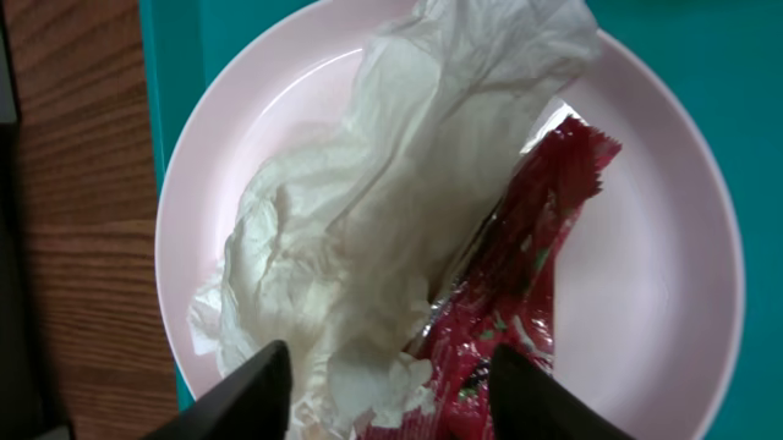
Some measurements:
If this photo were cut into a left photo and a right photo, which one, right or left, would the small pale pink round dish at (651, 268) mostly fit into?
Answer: Right
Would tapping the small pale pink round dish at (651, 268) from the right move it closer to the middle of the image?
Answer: Yes
